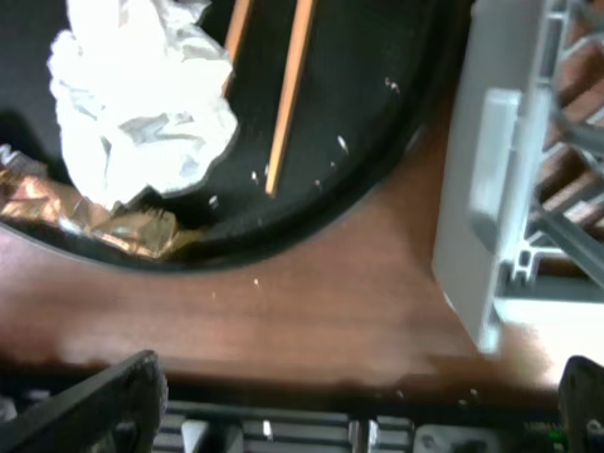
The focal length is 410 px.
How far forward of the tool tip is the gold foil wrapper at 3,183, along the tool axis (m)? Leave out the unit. 0.160
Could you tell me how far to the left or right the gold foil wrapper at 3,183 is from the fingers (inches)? left: 8.5
